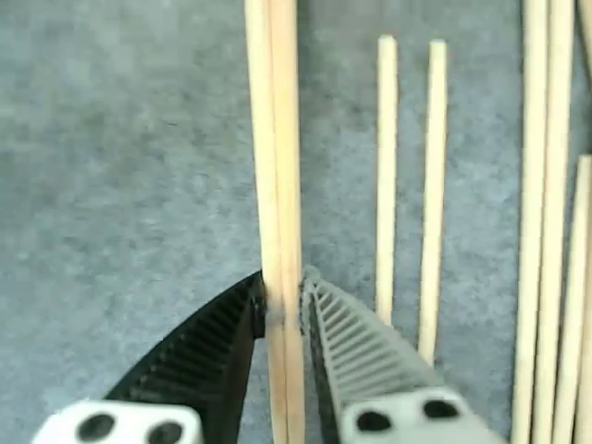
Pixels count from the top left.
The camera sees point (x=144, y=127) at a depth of 13.7 cm.
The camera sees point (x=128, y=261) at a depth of 15.3 cm.
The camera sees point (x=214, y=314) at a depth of 11.0 cm.
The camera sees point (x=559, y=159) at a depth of 12.6 cm.
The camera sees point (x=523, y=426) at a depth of 15.1 cm.
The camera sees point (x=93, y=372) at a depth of 16.8 cm.
